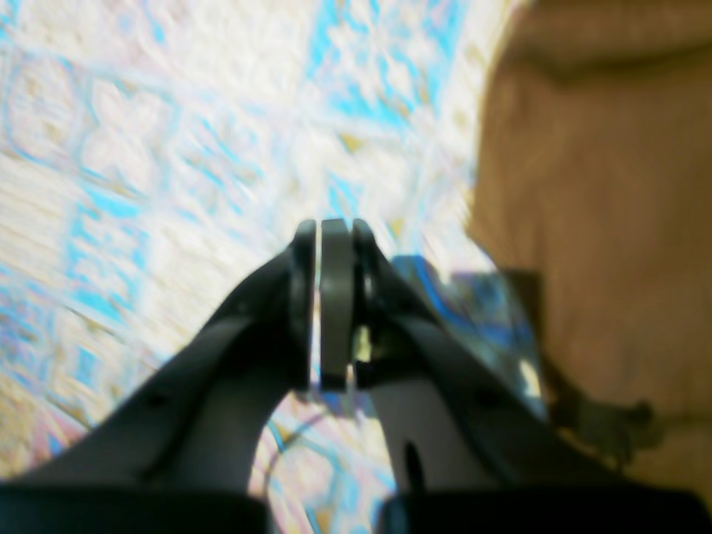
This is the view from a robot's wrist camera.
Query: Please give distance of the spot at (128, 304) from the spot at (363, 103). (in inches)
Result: Roughly 8.9 inches.
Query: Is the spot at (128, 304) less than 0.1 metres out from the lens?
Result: No.
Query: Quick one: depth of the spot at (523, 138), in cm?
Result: Roughly 20.8 centimetres.
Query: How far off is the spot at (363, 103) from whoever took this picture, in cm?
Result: Roughly 23.4 centimetres.
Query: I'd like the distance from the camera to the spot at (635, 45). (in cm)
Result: Roughly 19.1 centimetres.
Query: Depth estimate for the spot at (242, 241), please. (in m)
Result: Roughly 0.264 metres.
